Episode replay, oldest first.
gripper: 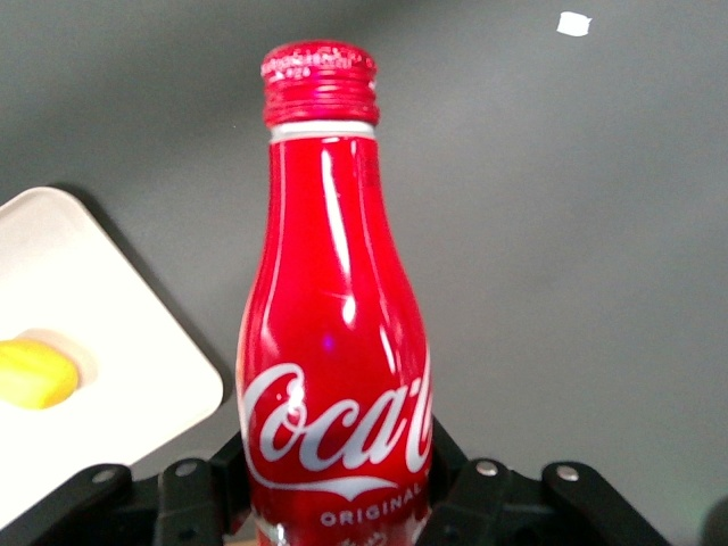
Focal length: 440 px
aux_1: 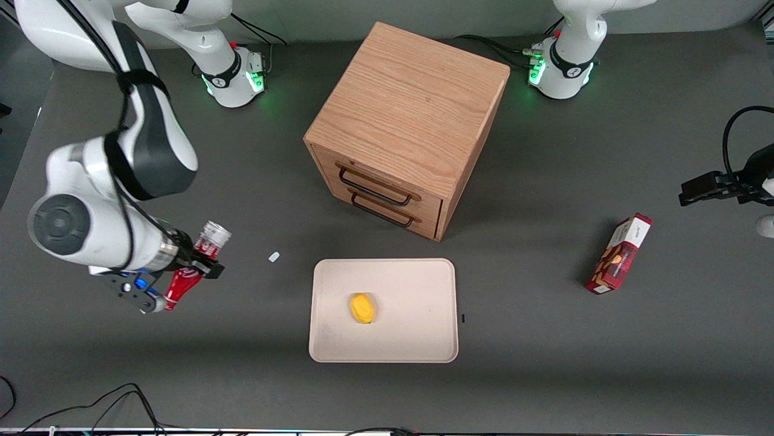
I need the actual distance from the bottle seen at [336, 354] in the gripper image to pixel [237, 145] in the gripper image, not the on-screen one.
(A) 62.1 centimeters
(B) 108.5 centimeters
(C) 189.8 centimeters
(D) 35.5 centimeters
D
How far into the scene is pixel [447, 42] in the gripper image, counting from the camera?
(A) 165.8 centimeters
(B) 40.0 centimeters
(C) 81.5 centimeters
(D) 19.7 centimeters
B
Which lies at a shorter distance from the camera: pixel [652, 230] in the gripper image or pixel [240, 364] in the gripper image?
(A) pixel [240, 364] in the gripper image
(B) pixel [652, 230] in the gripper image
A
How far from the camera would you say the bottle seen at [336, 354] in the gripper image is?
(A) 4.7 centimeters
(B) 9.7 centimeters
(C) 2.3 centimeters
B
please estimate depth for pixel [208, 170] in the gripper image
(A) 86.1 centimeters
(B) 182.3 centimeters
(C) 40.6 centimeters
C
